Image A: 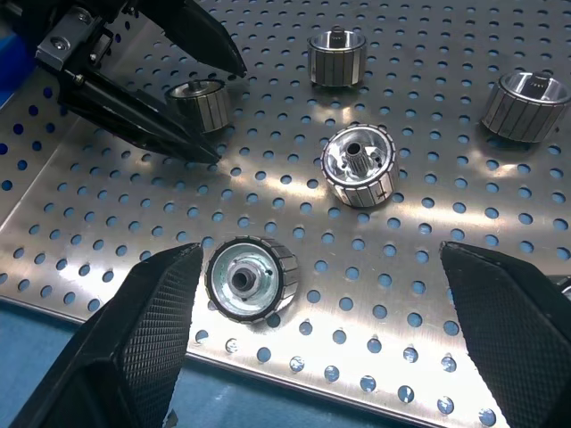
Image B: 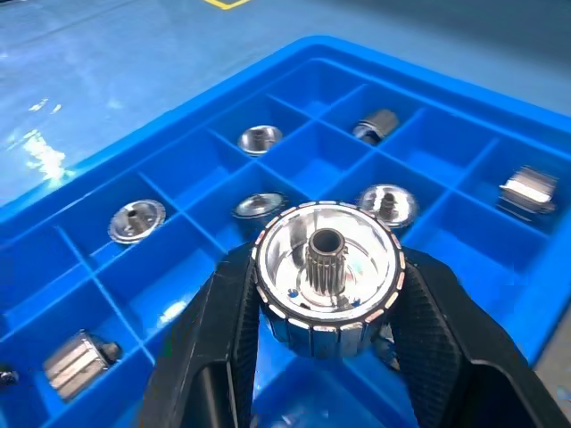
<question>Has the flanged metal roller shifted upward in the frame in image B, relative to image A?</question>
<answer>no</answer>
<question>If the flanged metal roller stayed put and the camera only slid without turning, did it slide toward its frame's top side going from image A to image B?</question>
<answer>yes</answer>
